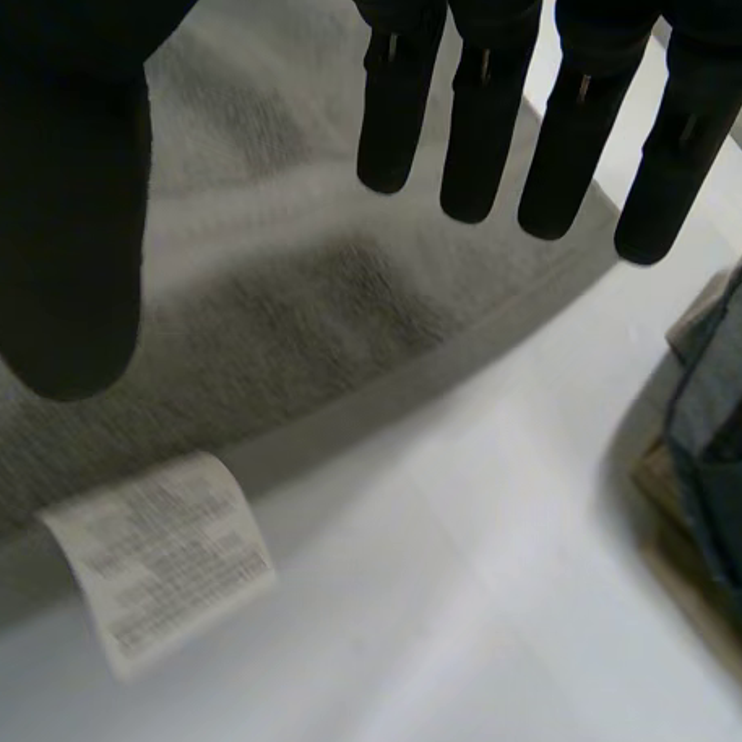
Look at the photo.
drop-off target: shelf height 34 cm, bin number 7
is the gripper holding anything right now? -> doesn't look like it
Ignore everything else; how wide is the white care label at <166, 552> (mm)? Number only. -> 50
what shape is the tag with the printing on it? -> it's roughly rectangular, with a bit of a curl to it.
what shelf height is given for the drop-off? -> 34 cm
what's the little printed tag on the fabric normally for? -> it usually tells you how to wash the item and what it's made of.
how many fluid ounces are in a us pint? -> there are 16 us fluid ounces in a us pint.
